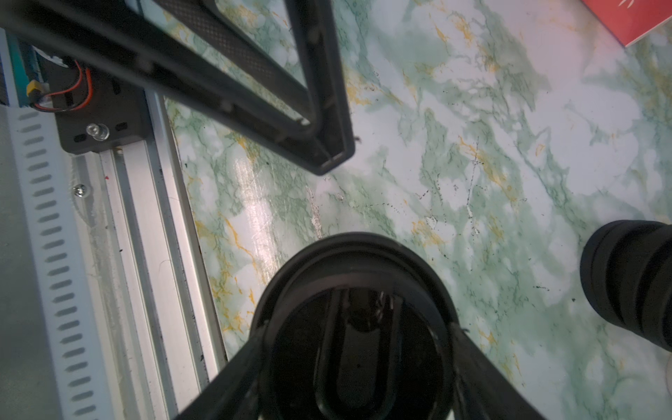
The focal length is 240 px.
Input: distance pixel [431, 26] and pixel [222, 236]
(in inches) Tell me briefly.
Output: About 10.5 inches apart.
Input: Straight-line distance, pixel [442, 349] to pixel [614, 146], in inches? Tell me briefly.
Output: They're about 10.7 inches apart.
Input: Need to know how much deeper pixel [614, 146] is than pixel [442, 349]. (in inches) Tell me briefly.
Output: My estimate is 5.4 inches.
Input: In this photo, does pixel [158, 397] lie less than 3.4 inches from the point the shot was taken from?
Output: Nope
Input: How long would a straight line from pixel [151, 391] to pixel [600, 345] be, in inches? Tell me briefly.
Output: Roughly 15.3 inches in a straight line.
Input: What's the depth to pixel [431, 26], in inches? Tell me briefly.
Output: I'd estimate 8.8 inches.
